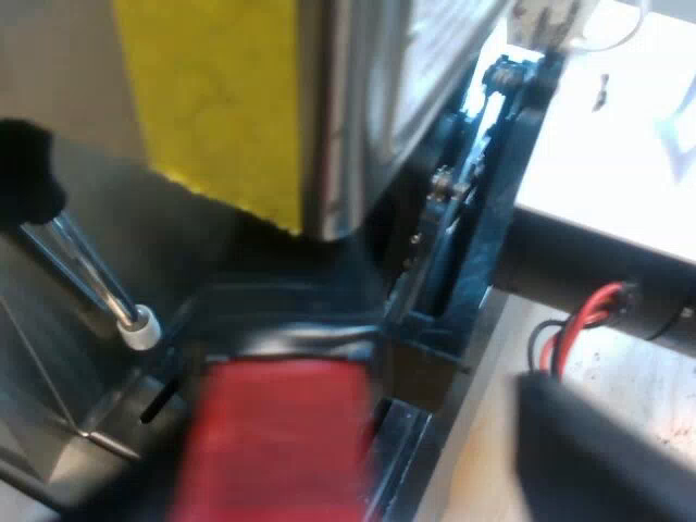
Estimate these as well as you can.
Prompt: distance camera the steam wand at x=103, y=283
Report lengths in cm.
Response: 22.5 cm

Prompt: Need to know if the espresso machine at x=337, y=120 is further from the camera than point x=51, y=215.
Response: nope

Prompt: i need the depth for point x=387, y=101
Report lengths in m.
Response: 0.086 m

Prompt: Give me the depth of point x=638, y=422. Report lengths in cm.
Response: 33.8 cm

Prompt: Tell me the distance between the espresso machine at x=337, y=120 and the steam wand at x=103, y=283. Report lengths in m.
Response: 0.168 m

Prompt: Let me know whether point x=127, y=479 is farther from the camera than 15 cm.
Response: nope

